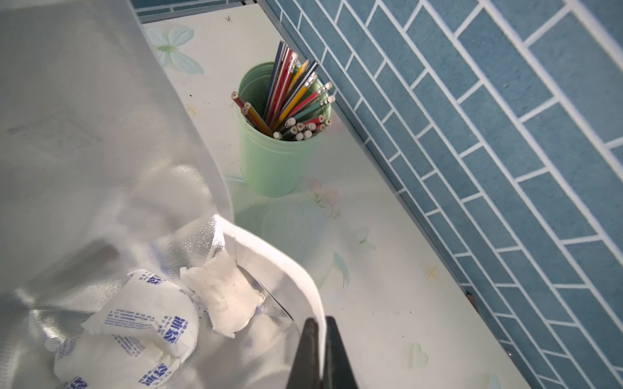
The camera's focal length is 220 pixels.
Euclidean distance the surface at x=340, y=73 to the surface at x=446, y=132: 24.3 cm
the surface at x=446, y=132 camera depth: 34.7 cm
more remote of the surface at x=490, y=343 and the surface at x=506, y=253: the surface at x=490, y=343
